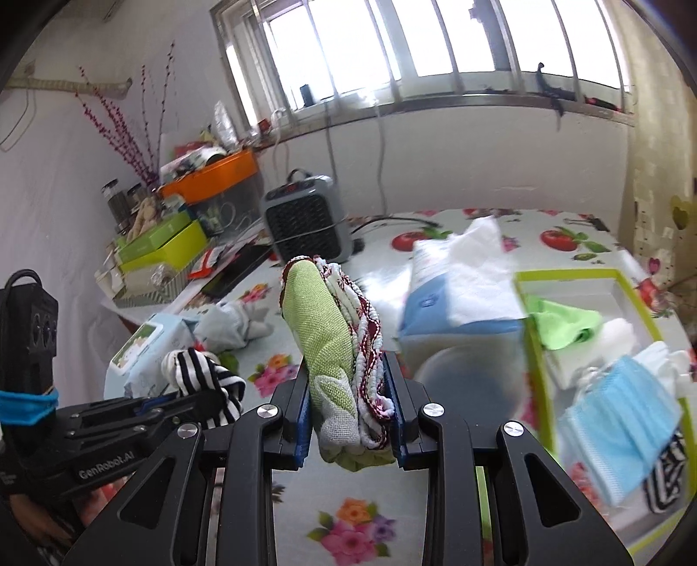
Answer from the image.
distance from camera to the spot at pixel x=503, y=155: 43.9cm
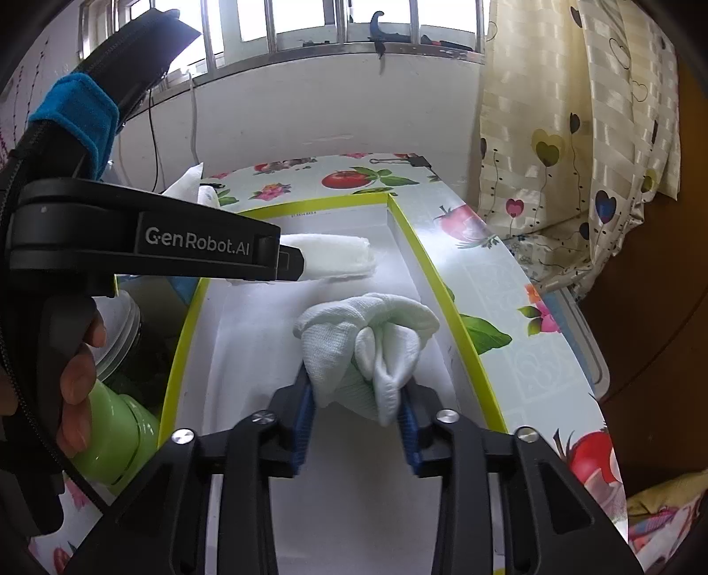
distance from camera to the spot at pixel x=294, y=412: 7.6cm
